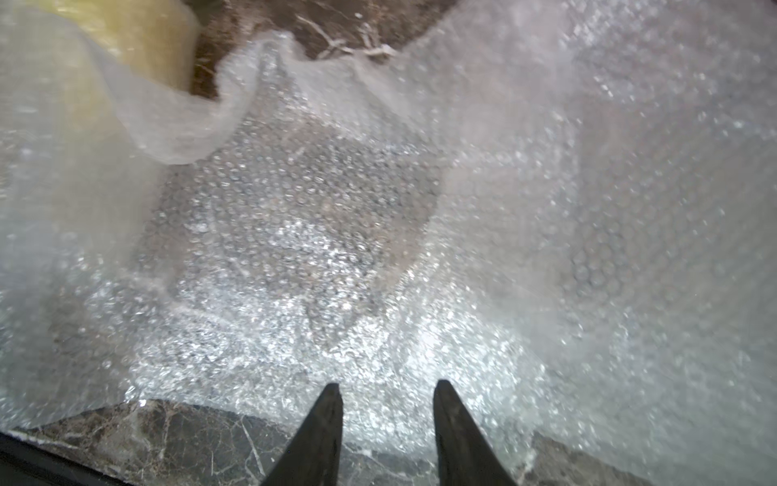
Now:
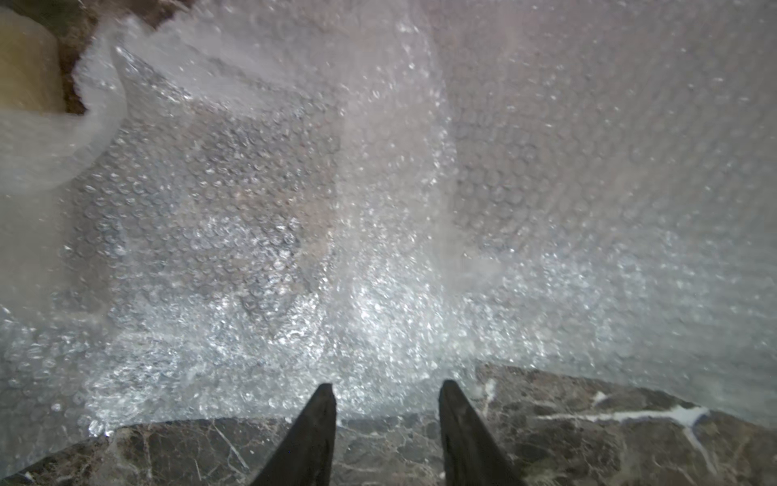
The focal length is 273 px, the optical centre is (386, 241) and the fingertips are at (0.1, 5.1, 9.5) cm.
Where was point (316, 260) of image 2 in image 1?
[389, 287]
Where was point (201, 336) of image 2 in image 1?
[256, 329]
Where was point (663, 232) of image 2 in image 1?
[736, 351]
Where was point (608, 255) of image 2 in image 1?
[677, 358]
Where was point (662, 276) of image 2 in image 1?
[727, 393]
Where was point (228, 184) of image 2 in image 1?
[320, 194]
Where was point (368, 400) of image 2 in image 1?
[411, 440]
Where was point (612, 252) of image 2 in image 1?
[681, 356]
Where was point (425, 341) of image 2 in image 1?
[490, 397]
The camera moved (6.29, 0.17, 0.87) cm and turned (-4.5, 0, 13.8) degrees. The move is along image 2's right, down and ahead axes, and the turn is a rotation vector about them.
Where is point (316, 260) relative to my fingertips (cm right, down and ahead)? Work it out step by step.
Same point in image 1: (389, 287)
Lens distortion: small
Without the rotation = (389, 287) rotated by (4.5, 0, -13.8) degrees = (397, 263)
Disparity in x = 397 - 316 = 81 px
Pixels from centre = 397 - 386 = 11 px
Depth = (focal length * move right - pixels from centre * move ahead) / disparity = (273 * 6.29 - 11 * 0.87) / 81 = (1717.17 - 9.57) / 81 = 1707.6 / 81 = 21.1 cm
Right of the camera = (x - centre x) * depth / focal length = (316 - 386) * 21.1 / 273 = -5.4 cm
Down from the camera = (y - centre y) * depth / focal length = (260 - 241) * 21.1 / 273 = 1.5 cm
Offset = (right, down, depth) - fingertips = (-5.4, 1.5, 21.1) - (0.1, 5.1, 9.5) = (-5.5, -3.6, 11.6) cm
Between the fingers? no
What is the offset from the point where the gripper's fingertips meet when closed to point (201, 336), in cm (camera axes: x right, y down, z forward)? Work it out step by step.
Same point in image 1: (256, 329)
Lens distortion: small
Without the rotation = (256, 329) rotated by (4.5, 0, -13.8) degrees = (281, 334)
Disparity in x = 281 - 201 = 80 px
Pixels from centre = 281 - 386 = -105 px
Depth = (focal length * move right - pixels from centre * move ahead) / disparity = (273 * 6.29 - (-105) * 0.87) / 80 = (1717.17 - (-91.35)) / 80 = 1808.52 / 80 = 22.6 cm
Right of the camera: about -15.4 cm
Down from the camera: about 7.3 cm
Offset = (right, down, depth) - fingertips = (-15.4, 7.3, 22.6) - (0.1, 5.1, 9.5) = (-15.5, 2.2, 13.1) cm
Between the fingers? no
